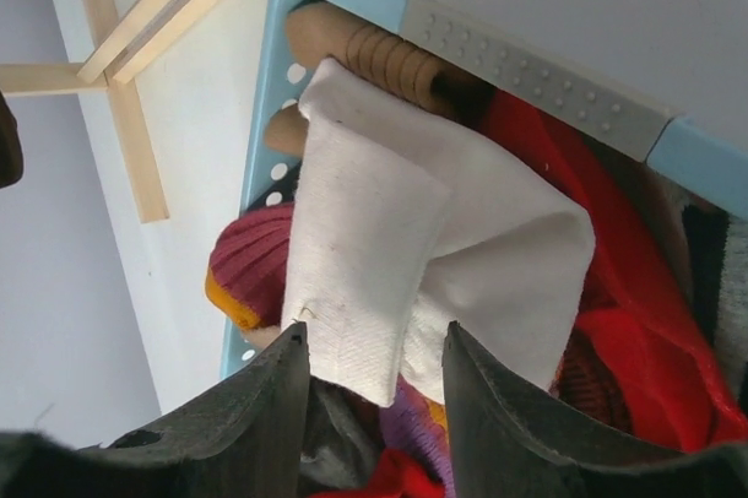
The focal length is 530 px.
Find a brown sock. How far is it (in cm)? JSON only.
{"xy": [329, 33], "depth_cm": 17.6}
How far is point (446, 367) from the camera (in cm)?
13.4
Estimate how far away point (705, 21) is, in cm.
16.7
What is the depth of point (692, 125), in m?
0.11
